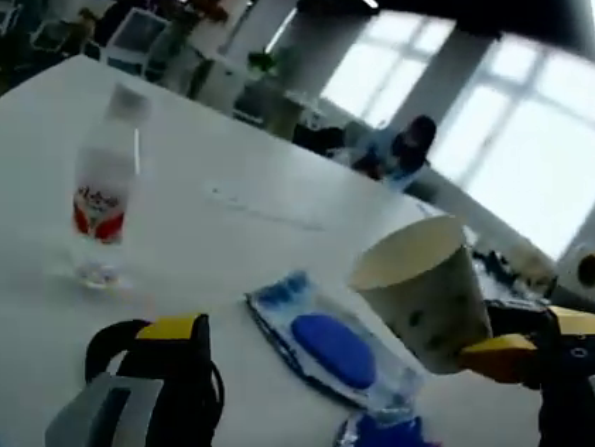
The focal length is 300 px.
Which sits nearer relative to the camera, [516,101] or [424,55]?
[516,101]

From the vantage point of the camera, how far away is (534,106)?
188.1 cm

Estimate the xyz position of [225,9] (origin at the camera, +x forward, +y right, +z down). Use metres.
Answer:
(1.812, -0.650, -1.560)

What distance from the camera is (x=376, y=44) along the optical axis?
11.910 ft

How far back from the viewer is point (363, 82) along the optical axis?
12.080ft

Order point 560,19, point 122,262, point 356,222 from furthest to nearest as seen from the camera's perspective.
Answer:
point 560,19
point 356,222
point 122,262

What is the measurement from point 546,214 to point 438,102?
1.651 m

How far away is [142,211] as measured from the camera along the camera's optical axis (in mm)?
357

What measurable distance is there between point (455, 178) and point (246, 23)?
441.3 centimetres

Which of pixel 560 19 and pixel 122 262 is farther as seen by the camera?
pixel 560 19

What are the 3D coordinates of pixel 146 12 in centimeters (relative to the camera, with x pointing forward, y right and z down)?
(148.1, -114.4, -133.8)

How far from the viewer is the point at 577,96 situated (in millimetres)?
1532

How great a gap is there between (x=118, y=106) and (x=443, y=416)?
44.4cm

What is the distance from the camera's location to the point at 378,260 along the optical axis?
15.4 centimetres

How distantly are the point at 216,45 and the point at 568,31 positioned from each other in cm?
329.9

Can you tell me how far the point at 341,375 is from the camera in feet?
0.943

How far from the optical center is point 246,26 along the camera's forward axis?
4449 millimetres

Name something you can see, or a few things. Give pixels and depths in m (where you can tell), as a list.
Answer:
- blue tissue pack (322, 343): 0.315 m
- white strip (266, 205): 0.577 m
- small bottle (99, 194)
- black cable coil (110, 338)
